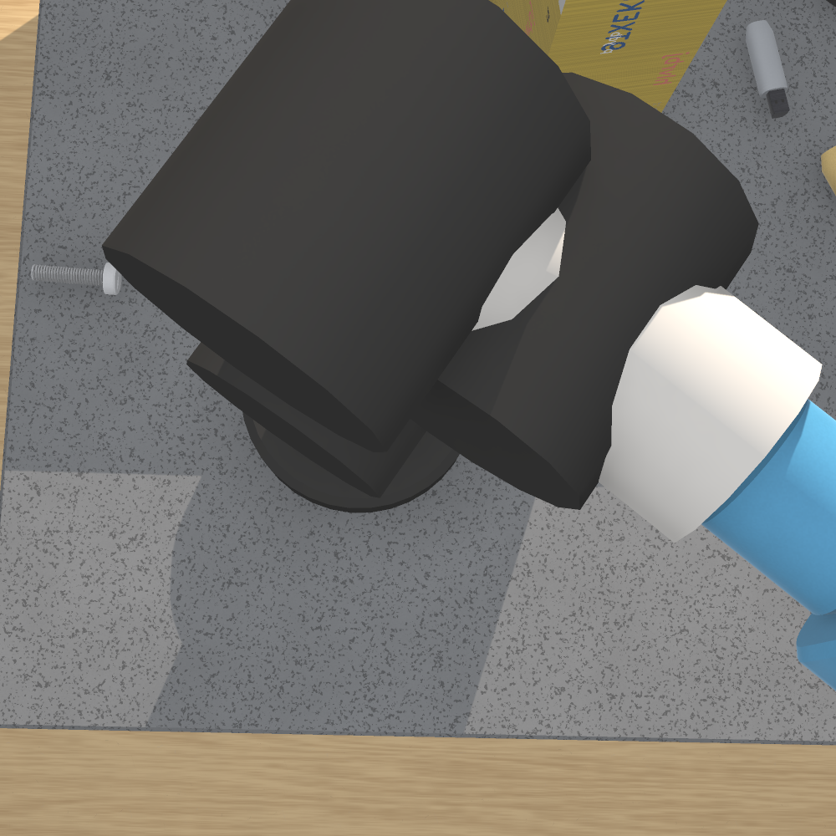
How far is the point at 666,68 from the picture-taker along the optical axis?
0.500 metres

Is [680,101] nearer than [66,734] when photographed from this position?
Yes

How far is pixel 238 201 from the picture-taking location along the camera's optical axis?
0.802 feet

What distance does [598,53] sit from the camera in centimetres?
47.5

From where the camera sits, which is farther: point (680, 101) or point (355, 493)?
point (680, 101)

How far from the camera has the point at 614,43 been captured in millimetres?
469

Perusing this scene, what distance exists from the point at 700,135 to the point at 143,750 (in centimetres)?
98.0

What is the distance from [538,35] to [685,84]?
14.0cm

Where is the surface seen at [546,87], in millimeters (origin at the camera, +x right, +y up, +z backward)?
(28, 73, -259)

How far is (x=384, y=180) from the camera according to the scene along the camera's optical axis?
24.6 cm

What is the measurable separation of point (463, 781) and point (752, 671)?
2.677ft

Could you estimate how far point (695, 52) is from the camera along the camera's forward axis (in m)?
0.488

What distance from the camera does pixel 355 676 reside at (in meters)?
0.540

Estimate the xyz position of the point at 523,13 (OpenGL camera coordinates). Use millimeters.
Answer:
(46, 175, -507)

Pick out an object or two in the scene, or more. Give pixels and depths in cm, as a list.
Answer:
- plug (767, 67): 58.3 cm

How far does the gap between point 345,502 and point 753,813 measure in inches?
38.49

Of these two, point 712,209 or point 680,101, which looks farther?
point 680,101

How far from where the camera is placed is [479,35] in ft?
0.823
